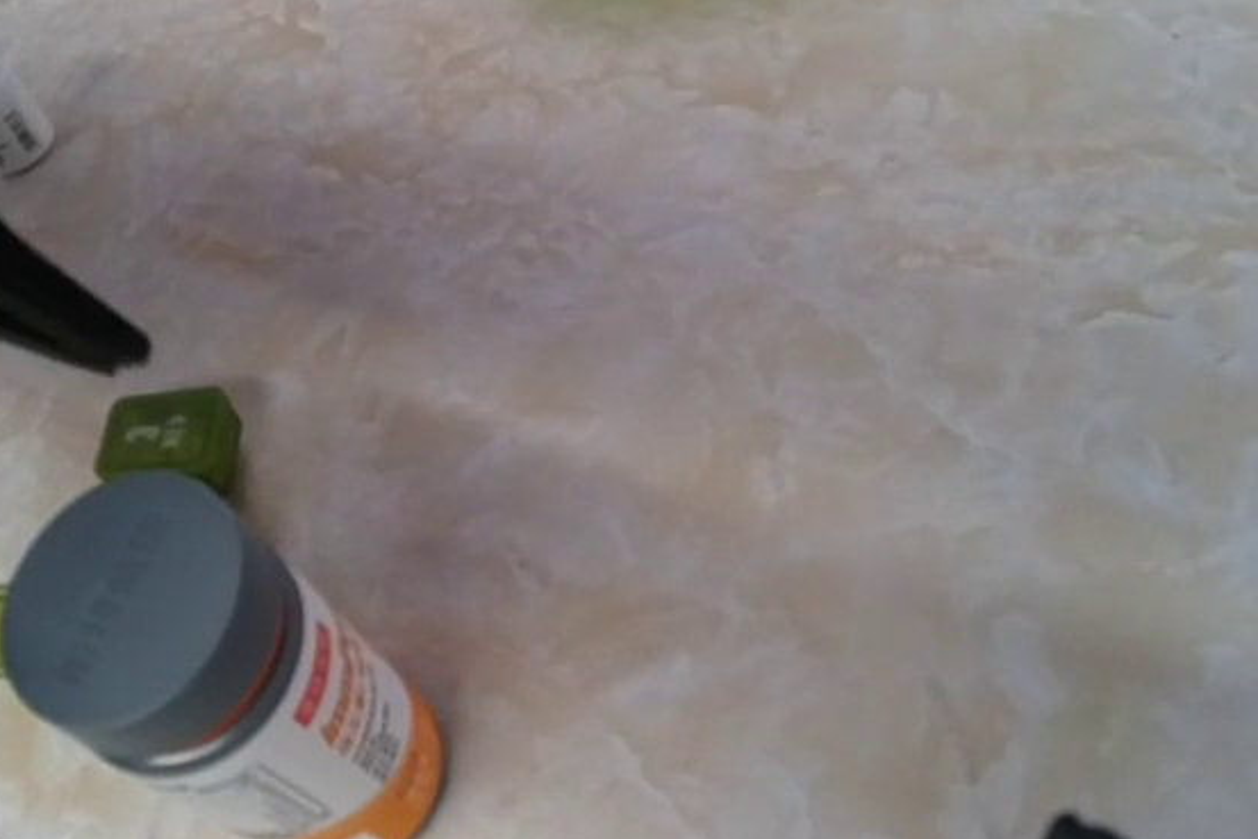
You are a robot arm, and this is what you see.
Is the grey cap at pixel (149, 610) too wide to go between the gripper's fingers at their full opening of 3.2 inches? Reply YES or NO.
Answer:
NO.
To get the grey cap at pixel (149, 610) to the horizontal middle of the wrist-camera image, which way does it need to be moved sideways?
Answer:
right
